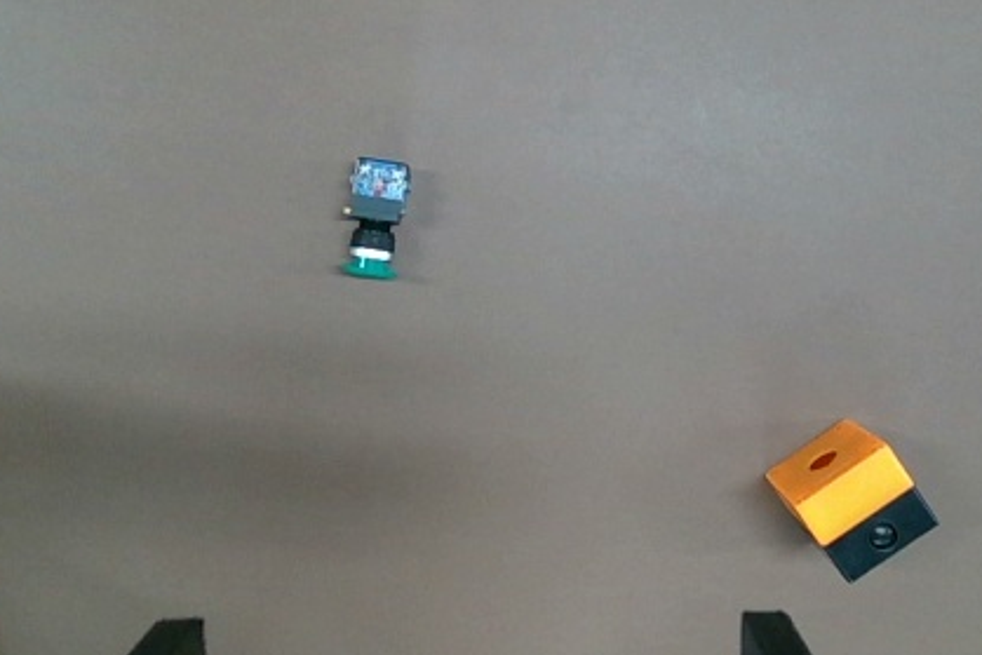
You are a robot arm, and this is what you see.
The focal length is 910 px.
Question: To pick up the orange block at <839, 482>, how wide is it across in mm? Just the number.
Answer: 73

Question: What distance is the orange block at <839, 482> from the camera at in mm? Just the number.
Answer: 578

